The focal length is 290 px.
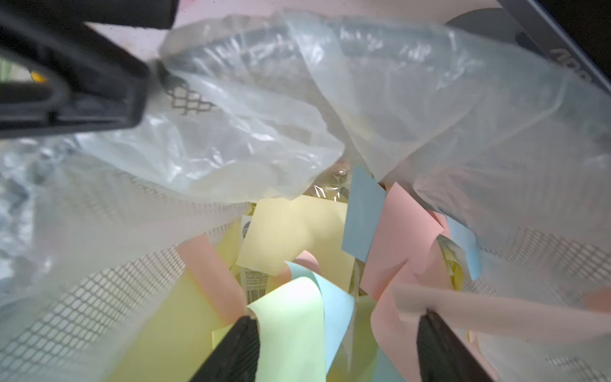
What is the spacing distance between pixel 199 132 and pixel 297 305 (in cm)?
10.9

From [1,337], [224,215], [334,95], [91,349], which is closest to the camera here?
[334,95]

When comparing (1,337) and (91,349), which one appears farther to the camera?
(91,349)

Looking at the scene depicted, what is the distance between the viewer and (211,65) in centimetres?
7.3

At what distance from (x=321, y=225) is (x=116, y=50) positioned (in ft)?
0.470

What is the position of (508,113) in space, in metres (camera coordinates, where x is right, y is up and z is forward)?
(0.053, 0.019, 0.070)

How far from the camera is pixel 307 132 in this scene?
0.269ft

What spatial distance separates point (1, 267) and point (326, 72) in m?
0.097

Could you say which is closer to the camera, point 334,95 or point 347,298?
point 334,95

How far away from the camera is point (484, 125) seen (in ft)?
0.254

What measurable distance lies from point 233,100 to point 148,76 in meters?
0.019

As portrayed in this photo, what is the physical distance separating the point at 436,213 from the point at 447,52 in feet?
0.549

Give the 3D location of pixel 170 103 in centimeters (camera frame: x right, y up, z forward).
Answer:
(-3.4, 2.1, 7.7)

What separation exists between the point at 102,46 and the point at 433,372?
4.30 inches

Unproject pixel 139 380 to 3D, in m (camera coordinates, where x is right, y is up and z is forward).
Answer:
(-0.076, -0.081, 0.154)

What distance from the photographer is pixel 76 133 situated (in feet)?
0.231

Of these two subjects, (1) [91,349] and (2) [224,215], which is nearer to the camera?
(1) [91,349]

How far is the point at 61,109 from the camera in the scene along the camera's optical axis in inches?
2.63

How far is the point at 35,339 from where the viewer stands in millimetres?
114

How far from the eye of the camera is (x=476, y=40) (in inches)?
2.48

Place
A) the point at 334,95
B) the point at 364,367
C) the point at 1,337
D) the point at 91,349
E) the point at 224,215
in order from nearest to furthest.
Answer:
1. the point at 334,95
2. the point at 1,337
3. the point at 91,349
4. the point at 364,367
5. the point at 224,215

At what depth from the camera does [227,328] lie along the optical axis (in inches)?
6.81

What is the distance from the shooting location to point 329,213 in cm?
19.0
